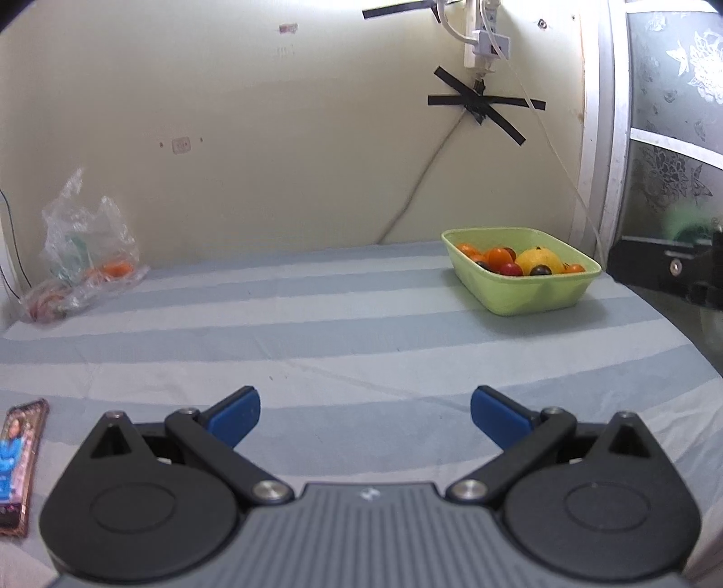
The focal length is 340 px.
<question>Identify whichever of the light green tub located at [533, 296] and point [428, 399] lies farther from the camera.</question>
<answer>The light green tub located at [533, 296]</answer>
<question>Which one is more in the foreground, the yellow fruit located at [540, 260] or point [401, 576]?</question>
<answer>Point [401, 576]</answer>
<question>Given point [341, 131] and point [555, 219], return the one closer to the camera.</question>
<answer>Point [341, 131]</answer>
<question>Which is farther from the spot the photo was taken from, point [578, 381] or point [436, 335]?</question>
<answer>Point [436, 335]</answer>
<question>distance from camera to point [157, 447]? Give it in inches.</question>
<answer>Approx. 3.1 inches</answer>
